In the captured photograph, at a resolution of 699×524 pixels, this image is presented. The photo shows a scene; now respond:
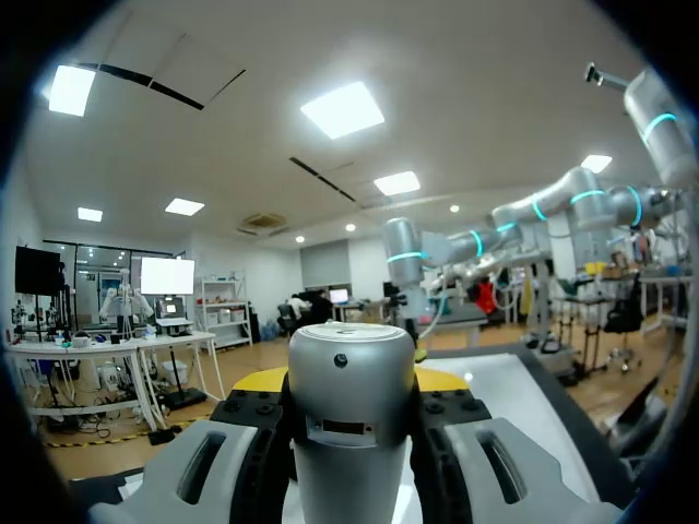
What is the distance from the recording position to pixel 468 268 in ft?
5.44

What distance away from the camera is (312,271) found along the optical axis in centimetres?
571.2

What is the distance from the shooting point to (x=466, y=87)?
4.577 ft

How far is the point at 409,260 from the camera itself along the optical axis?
629 mm

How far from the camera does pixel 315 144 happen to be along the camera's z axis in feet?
7.41

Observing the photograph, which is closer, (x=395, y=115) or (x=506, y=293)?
(x=395, y=115)

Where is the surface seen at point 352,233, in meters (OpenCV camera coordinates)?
(-0.063, -0.853, 5.309)

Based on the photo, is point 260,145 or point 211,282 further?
point 211,282

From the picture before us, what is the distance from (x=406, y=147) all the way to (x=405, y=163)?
36.0 centimetres

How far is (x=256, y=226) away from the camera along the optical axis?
4522 mm

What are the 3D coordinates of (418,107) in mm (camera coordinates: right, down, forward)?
(605, -1542, 1741)

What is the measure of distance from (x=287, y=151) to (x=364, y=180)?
130.7 centimetres

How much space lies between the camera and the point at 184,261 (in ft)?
6.18

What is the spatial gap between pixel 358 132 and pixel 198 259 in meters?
4.10

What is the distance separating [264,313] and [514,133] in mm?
5859

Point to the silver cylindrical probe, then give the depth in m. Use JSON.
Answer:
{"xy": [352, 409], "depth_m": 0.068}

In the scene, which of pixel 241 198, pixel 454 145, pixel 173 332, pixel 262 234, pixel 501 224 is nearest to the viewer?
pixel 501 224

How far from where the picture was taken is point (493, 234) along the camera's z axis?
72.2 cm
